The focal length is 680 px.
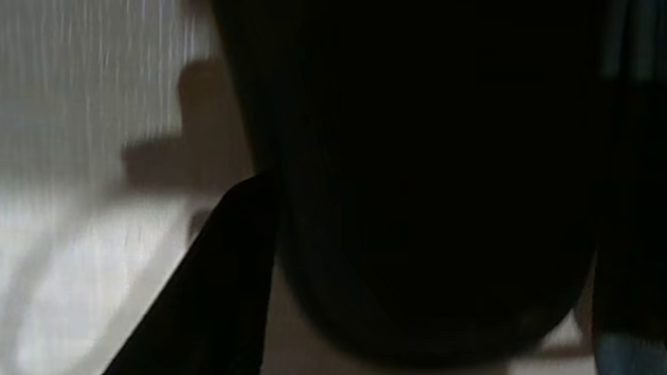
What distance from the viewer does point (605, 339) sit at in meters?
0.17

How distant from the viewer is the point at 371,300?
0.568ft

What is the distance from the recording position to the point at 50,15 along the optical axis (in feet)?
0.51

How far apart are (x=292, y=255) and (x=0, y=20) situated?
81 mm

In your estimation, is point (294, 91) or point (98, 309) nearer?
point (294, 91)

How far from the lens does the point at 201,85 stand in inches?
6.19

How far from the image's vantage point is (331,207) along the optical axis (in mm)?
164

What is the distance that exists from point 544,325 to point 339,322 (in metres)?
0.05

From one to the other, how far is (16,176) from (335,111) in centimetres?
7.7

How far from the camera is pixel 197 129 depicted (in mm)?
161

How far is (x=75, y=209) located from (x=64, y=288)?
23mm

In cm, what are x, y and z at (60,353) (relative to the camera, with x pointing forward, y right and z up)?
(18.6, -7.1, -4.4)

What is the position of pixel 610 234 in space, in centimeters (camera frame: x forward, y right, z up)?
(15.8, 6.7, -1.1)

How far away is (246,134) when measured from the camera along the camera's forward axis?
161 mm

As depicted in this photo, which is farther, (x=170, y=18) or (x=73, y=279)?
(x=73, y=279)

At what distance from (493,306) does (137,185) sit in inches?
3.62

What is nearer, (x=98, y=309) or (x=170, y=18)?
(x=170, y=18)

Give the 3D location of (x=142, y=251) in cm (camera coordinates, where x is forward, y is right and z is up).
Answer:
(17.4, -4.6, -1.6)

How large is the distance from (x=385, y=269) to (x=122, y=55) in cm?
7.7

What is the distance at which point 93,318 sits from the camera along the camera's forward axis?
182mm

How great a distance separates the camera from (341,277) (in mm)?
171
